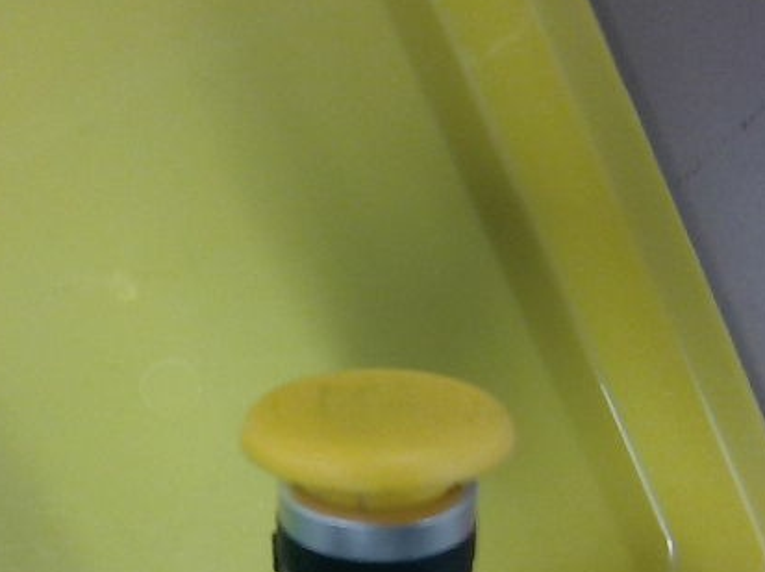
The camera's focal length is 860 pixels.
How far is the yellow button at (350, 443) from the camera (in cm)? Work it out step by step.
True size ≈ 4.1 cm
Edges: (247, 452), (511, 430)
Size in pixels = √((511 − 247)² + (452 − 430)²) = 265 px
Distance from the camera = focal length × true size / size in pixels = 860 × 4.1 / 265 = 13.3 cm
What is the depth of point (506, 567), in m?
0.248
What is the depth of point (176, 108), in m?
0.231
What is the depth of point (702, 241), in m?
0.247
